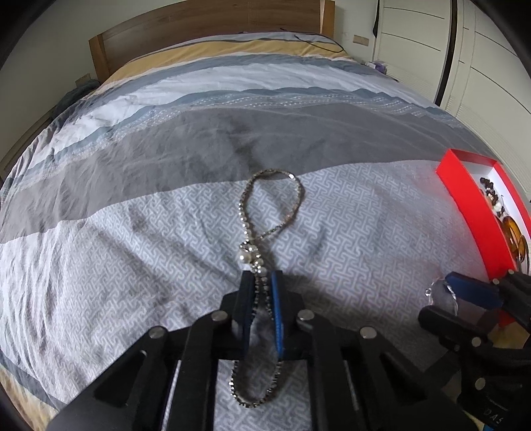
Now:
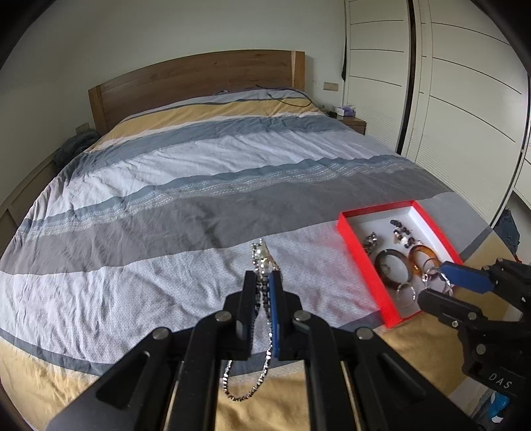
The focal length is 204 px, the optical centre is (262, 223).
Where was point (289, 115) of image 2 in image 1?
[320, 57]
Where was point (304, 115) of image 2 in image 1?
[337, 59]
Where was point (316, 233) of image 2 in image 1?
[417, 173]
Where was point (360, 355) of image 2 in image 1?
on the gripper
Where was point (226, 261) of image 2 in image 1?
[282, 206]
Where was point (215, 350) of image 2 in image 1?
on the gripper
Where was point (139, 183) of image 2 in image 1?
[136, 106]
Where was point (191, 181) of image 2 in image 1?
[209, 95]
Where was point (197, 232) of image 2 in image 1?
[220, 151]
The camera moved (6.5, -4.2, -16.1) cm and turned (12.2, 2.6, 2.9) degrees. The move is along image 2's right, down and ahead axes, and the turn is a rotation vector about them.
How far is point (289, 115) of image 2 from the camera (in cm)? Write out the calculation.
Match in image 1: (320, 57)
Lens distortion: too large to triangulate
Estimated depth ≈ 112.0 cm
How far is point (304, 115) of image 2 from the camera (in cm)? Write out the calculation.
Match in image 1: (337, 59)
Lens distortion: too large to triangulate
Estimated depth ≈ 112.1 cm
